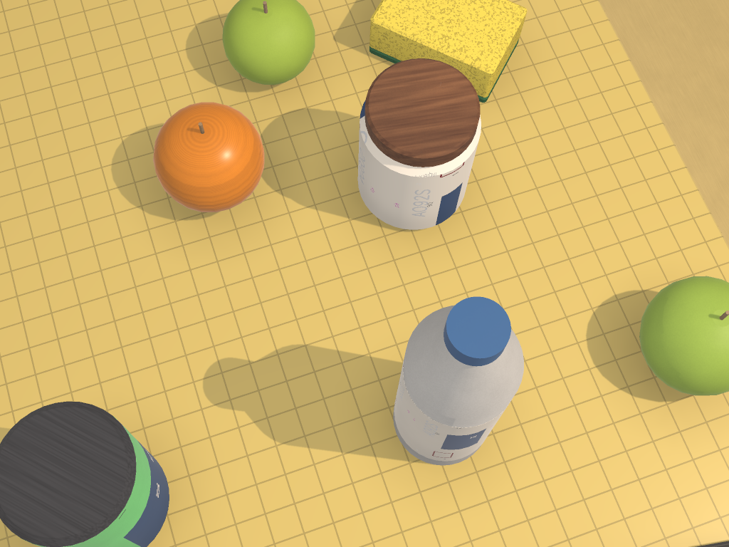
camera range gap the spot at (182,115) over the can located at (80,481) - 13.3 cm
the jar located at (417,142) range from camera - 56.9 cm
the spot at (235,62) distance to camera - 66.8 cm
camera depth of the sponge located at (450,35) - 67.3 cm
